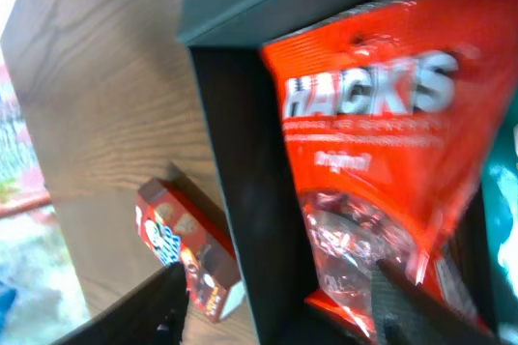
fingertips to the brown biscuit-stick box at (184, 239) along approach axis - 6.4 inches
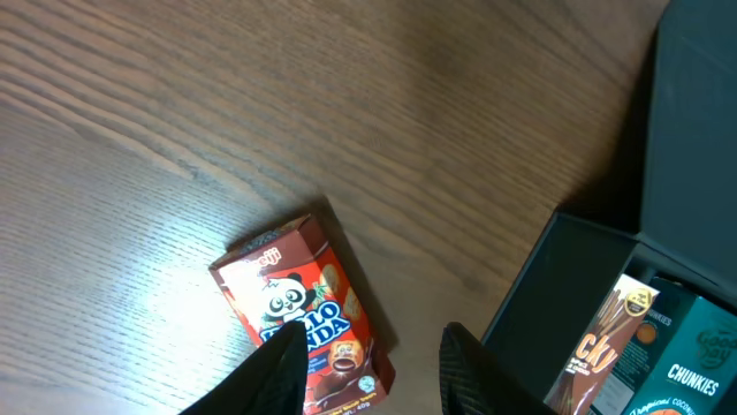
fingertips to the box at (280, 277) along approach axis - 4.9 inches
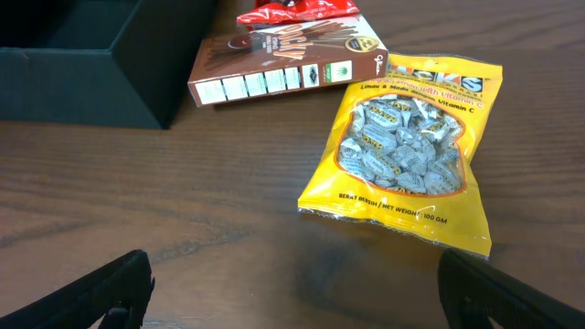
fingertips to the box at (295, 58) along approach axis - 6.3 inches
